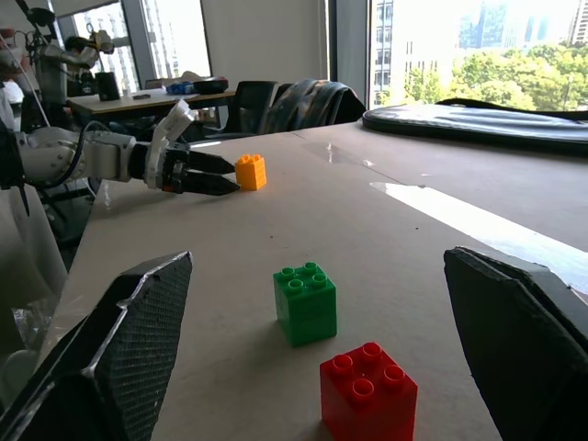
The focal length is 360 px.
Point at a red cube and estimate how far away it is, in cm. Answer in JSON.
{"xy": [368, 395], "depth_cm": 14.6}
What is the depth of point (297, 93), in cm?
105.2
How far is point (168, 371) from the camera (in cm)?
8.5
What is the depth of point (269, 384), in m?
0.208
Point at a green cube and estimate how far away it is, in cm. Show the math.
Position in the image: (305, 293)
Endpoints: (298, 268), (315, 340)
Apparent size = sqrt((315 - 298)^2 + (340 - 268)^2) = 74 px
True size: about 4.7 cm
Distance from the camera = focal length * true size / apparent size = 360 * 4.7 / 74 = 22.9 cm
